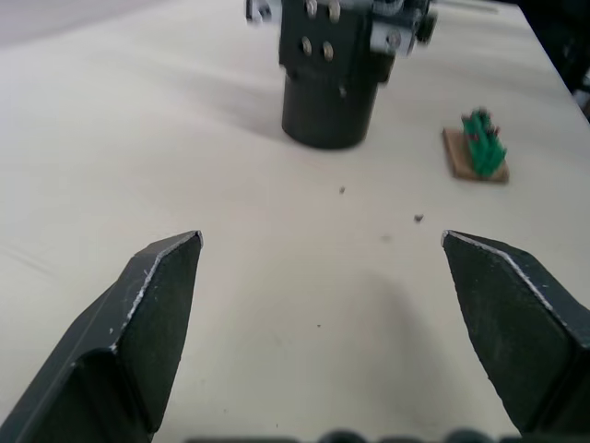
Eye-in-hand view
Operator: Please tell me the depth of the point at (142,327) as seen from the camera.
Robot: approximately 6.4 centimetres
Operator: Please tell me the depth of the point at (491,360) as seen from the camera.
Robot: approximately 7.8 centimetres
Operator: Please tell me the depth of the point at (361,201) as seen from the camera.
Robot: approximately 15.7 centimetres
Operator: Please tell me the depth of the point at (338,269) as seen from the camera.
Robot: approximately 12.6 centimetres
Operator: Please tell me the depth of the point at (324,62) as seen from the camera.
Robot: approximately 15.1 centimetres
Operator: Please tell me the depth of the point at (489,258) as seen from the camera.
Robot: approximately 8.0 centimetres
